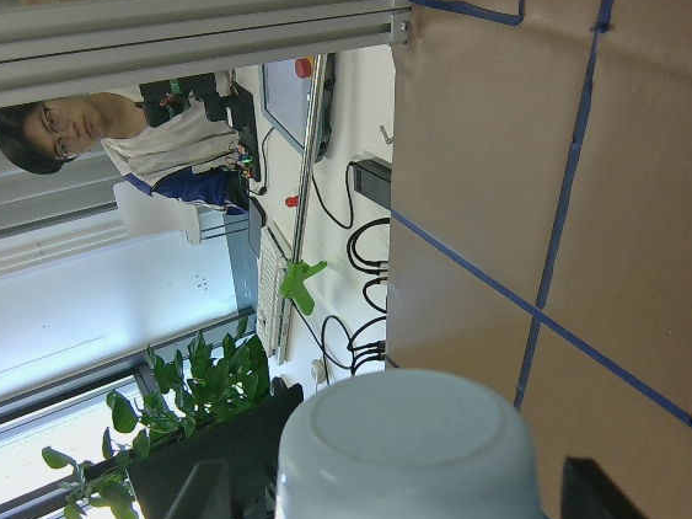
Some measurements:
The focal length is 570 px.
Q: Please report the distance between the lens and the point at (578, 41). Answer in mm. Tell me briefly.
A: It's about 412 mm away.
Q: Compute the depth of the point at (269, 312) in camera coordinates. Answer in mm. Tell me briefly.
A: Around 1385 mm.
Q: In terms of depth, which comes first from the camera: the point at (532, 330) or the point at (638, 278)? Tell me briefly.
A: It looks like the point at (638, 278) is nearer.
Q: What depth does the camera see the point at (221, 207) at? Answer in mm. Tell me briefly.
A: Its depth is about 1671 mm.
Q: Which is closest to the camera between the point at (680, 518) and the point at (202, 515)? Tell me briefly.
A: That would be the point at (202, 515).
